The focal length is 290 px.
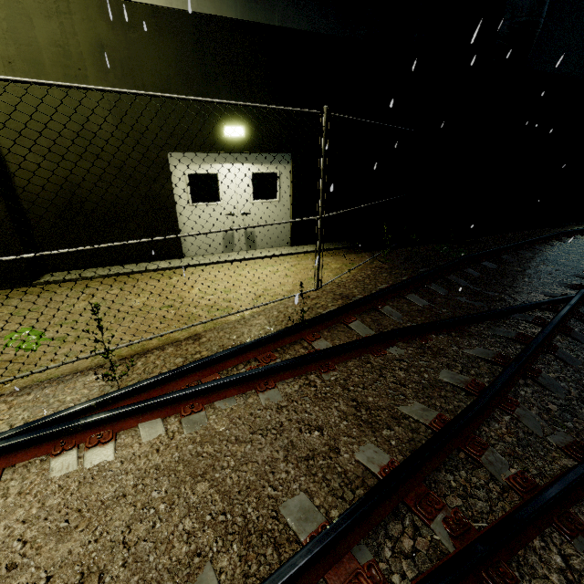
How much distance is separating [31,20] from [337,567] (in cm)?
858

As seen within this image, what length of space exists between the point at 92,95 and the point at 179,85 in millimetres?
1662

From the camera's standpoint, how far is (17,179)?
576 centimetres

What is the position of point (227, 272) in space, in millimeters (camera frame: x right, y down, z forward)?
(-1528, -466, 6938)

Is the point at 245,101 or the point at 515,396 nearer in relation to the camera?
the point at 515,396

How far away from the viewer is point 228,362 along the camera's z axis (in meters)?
3.47

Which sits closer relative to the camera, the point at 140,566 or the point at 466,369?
the point at 140,566

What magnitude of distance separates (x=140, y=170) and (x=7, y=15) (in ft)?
9.46

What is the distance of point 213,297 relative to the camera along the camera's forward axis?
569 centimetres

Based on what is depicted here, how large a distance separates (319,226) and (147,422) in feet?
12.9

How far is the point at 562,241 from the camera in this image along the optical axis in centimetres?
883

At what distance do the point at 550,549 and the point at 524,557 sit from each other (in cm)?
20

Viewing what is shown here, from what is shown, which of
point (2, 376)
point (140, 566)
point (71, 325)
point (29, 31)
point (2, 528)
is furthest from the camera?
point (29, 31)

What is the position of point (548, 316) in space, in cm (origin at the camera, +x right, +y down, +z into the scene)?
(403, 38, 458)

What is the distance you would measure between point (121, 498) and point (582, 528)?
10.7 ft

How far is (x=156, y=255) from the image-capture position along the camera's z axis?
7277 millimetres

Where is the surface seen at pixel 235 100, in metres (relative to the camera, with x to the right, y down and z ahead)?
(-1.27, -4.34, 6.63)

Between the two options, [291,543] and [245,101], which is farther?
[245,101]

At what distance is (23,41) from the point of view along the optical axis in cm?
509

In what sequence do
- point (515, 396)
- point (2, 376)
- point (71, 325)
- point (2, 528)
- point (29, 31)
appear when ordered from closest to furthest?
point (2, 528), point (515, 396), point (2, 376), point (71, 325), point (29, 31)

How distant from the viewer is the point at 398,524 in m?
2.01

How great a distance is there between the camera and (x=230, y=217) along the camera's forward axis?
7.69 m

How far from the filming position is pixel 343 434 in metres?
2.68
